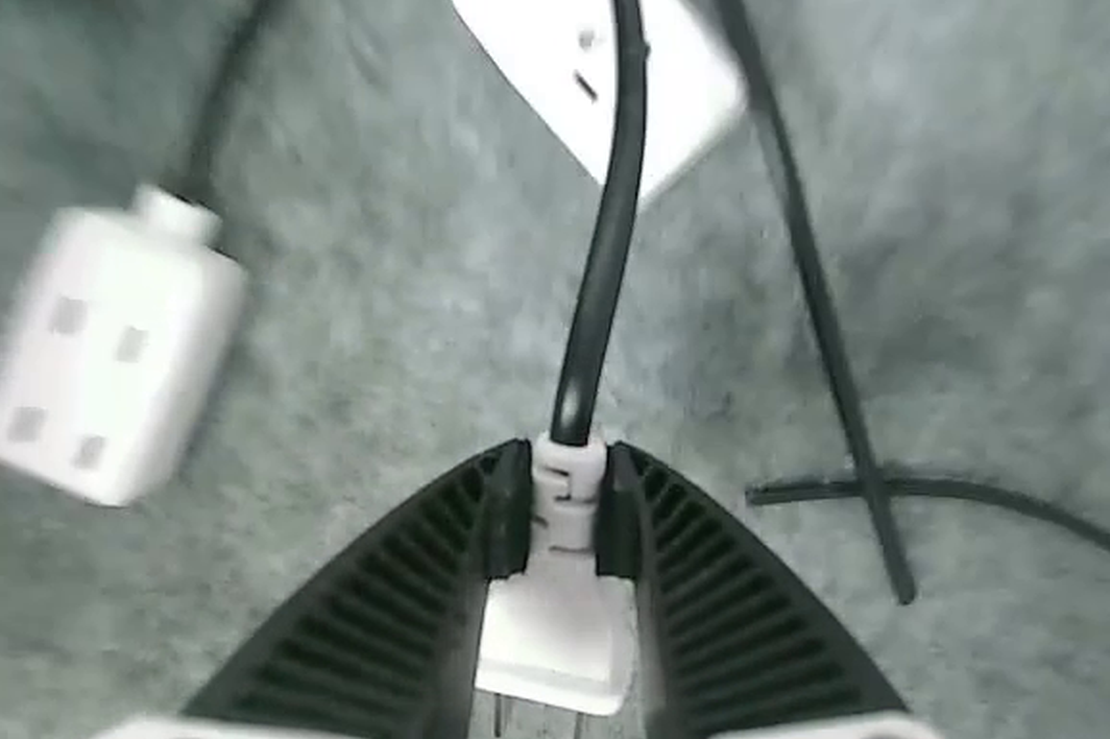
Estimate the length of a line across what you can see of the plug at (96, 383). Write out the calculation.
Real span ≈ 5.7 cm
Edges: (54, 487), (173, 197)
Apparent span = √((173 − 54)² + (487 − 197)²) = 313 px
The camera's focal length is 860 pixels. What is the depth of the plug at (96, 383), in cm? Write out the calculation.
Depth = focal length × real span / apparent span = 860 × 5.7 / 313 = 15.7 cm
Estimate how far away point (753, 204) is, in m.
0.169
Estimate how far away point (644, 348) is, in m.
0.174
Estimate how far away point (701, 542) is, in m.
0.108
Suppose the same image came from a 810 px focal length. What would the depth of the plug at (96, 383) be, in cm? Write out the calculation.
Depth = focal length × real span / apparent span = 810 × 5.7 / 313 = 14.8 cm
